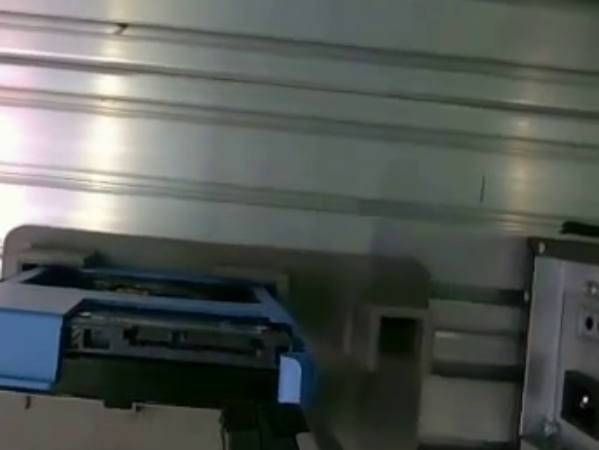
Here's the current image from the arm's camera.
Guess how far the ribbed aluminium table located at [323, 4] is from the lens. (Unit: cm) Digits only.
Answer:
36.3
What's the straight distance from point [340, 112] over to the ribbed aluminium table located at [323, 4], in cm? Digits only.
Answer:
5.8
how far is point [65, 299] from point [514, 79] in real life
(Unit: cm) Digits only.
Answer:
26.9
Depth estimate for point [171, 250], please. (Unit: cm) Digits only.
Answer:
35.4
